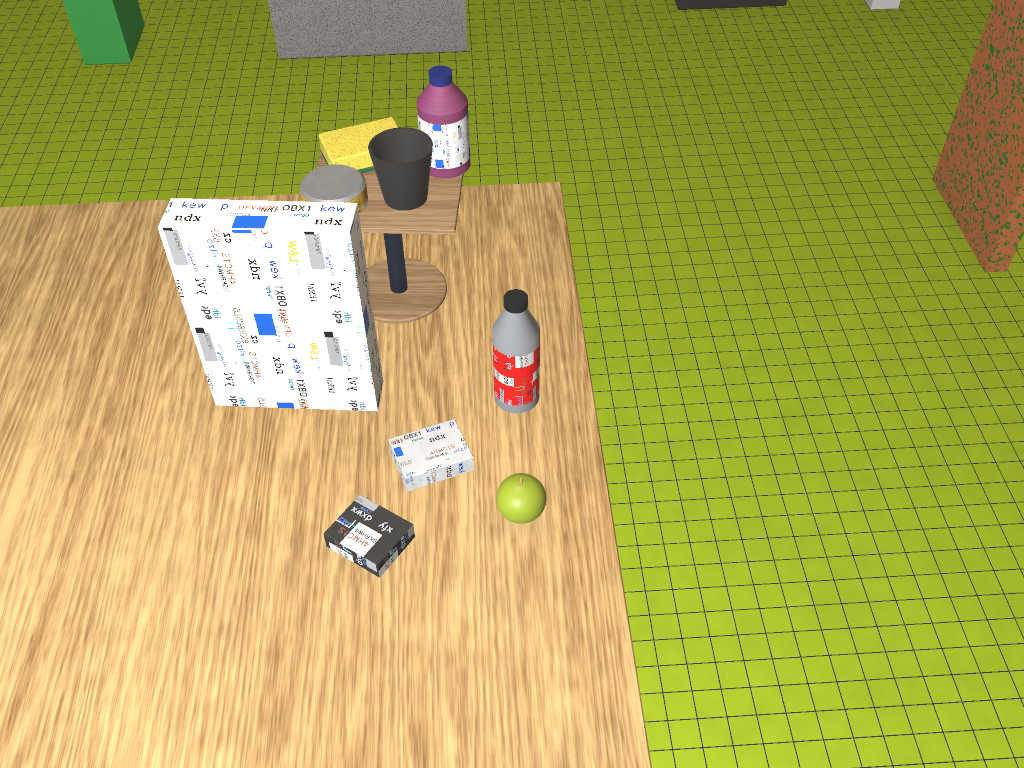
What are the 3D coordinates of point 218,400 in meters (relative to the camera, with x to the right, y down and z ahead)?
(-0.390, 0.022, 1.385)

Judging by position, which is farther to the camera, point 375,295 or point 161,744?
point 375,295

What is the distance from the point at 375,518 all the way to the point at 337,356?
21.7 centimetres

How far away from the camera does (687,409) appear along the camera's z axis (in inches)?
87.11

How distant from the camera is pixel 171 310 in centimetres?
152.3

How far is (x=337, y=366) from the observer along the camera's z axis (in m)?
1.324

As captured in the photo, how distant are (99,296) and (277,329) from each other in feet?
1.382

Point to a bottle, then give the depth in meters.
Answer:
[445, 123], 1.342 meters

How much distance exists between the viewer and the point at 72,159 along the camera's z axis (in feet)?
9.377

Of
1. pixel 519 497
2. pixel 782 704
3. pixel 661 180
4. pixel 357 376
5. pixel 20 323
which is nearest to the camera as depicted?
pixel 519 497

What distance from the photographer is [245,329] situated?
50.59 inches

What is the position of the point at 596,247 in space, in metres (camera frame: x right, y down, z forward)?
(0.209, -0.337, 2.580)

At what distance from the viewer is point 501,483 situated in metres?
1.246

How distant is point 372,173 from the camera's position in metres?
1.413

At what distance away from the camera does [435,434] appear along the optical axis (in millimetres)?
1321

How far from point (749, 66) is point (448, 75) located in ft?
6.828

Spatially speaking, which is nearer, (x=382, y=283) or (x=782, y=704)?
(x=382, y=283)

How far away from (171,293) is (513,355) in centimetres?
57.3
